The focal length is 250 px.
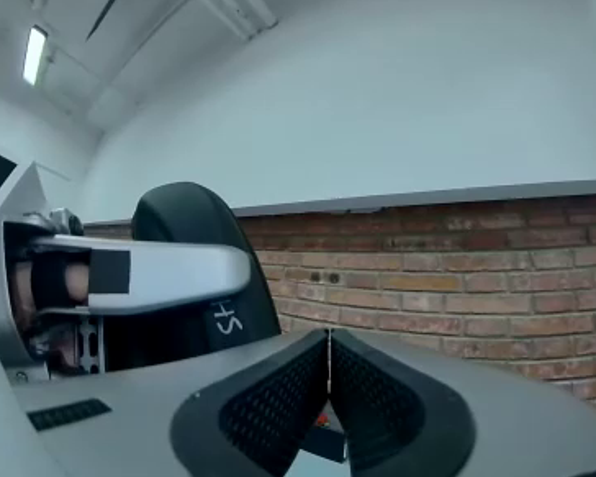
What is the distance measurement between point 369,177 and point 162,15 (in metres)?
2.60

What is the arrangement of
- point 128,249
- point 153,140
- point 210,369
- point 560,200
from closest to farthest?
1. point 210,369
2. point 128,249
3. point 560,200
4. point 153,140

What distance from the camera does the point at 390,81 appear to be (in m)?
0.78

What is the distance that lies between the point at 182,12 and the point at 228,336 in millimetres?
2763

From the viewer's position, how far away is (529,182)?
0.44m

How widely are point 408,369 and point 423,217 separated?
2.373 feet

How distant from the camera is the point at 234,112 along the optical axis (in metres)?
1.28

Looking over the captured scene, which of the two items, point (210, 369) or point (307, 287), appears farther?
point (307, 287)

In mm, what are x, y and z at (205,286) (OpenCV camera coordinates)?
(-43, 22, 115)

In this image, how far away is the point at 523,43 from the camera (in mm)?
496

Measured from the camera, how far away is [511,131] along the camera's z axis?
0.49m

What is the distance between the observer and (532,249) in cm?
49.6

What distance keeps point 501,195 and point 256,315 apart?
27.69 inches

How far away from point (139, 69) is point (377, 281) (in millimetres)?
3272

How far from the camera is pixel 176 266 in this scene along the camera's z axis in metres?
0.11

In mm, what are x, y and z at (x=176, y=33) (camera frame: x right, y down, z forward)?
(-1250, -1920, 1851)

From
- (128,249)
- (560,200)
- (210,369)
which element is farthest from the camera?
(560,200)

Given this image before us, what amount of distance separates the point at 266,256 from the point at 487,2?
58.52 inches

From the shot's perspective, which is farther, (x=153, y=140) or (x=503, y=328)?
(x=153, y=140)

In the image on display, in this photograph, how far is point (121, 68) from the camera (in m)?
2.26

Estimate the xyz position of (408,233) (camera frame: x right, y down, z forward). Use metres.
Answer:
(0.338, -0.011, 0.714)

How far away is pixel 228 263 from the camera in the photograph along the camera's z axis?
0.12 m

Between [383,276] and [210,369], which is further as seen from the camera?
[383,276]
